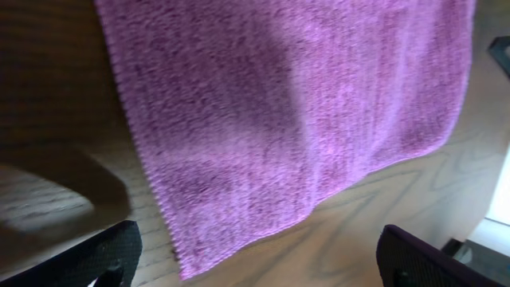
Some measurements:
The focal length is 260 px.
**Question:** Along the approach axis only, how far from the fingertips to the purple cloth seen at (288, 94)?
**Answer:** 6.1 cm.

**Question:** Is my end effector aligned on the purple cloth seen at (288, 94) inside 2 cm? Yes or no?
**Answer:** No.

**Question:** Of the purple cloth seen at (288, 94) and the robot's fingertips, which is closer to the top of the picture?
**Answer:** The purple cloth seen at (288, 94).

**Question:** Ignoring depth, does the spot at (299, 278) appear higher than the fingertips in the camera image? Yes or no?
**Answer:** No.

